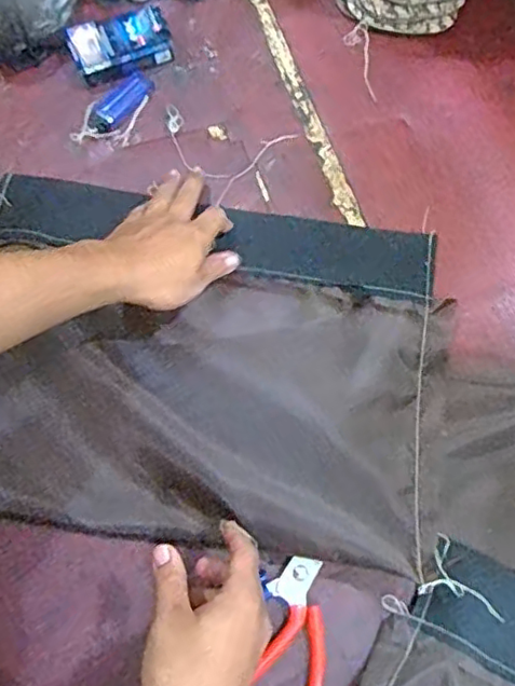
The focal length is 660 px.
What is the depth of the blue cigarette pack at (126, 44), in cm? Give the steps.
Opposite edges: (72, 59), (170, 31)
Physical span ≈ 9.9 cm
Span in pixels = √((170 − 72)² + (59 − 31)²) = 102 px
Distance = focal length × physical span ÷ span in pixels = 660 × 9.9 ÷ 102 = 64.1 cm
